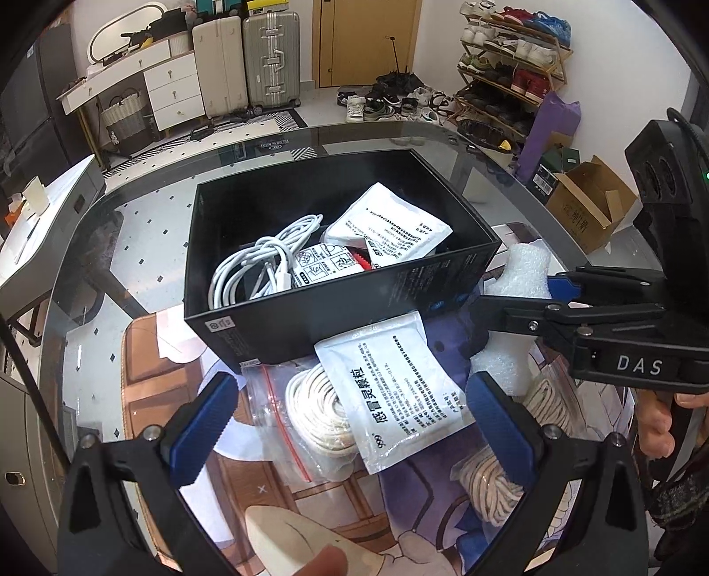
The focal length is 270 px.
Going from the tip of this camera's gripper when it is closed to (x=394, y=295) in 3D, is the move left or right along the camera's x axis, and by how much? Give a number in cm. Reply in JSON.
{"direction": "right", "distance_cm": 2.3}

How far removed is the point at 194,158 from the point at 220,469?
415mm

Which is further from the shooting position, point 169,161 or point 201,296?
point 169,161

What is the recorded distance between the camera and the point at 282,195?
19.9 centimetres

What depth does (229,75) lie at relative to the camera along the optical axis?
113.8 cm

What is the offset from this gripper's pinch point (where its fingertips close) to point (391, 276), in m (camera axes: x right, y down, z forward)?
(0.019, -0.043, 0.001)

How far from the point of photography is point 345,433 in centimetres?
12.5

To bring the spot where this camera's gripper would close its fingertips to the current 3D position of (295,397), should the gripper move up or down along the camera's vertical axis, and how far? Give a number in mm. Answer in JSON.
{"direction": "down", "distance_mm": 22}

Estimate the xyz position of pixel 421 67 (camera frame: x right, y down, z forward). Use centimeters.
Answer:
(60.7, -201.2, 173.2)

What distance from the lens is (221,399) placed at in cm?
8.9

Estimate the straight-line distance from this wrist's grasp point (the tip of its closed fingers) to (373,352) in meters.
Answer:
0.03

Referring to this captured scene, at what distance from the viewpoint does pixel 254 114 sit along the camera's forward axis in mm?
1404

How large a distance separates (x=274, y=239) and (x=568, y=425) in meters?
0.25

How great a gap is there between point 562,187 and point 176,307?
144.8 centimetres

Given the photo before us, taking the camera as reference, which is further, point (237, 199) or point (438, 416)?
point (237, 199)

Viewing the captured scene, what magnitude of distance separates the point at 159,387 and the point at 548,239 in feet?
1.43

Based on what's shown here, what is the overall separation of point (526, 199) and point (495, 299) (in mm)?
310

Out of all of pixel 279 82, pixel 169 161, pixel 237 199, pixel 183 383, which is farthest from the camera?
pixel 279 82

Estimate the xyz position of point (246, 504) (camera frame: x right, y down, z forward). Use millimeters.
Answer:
(-65, 127, 119)

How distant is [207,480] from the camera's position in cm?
12.4

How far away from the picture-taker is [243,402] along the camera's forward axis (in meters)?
0.15

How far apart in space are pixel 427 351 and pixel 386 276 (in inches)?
1.93

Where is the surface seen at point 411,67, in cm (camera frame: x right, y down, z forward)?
(53.5, -208.5, 181.3)

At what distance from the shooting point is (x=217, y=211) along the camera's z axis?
18.4 cm

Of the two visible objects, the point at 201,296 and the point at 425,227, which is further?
the point at 425,227

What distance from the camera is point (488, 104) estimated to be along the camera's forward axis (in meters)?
1.19

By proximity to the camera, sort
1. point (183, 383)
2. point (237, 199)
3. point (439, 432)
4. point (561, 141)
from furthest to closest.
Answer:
point (561, 141)
point (237, 199)
point (183, 383)
point (439, 432)
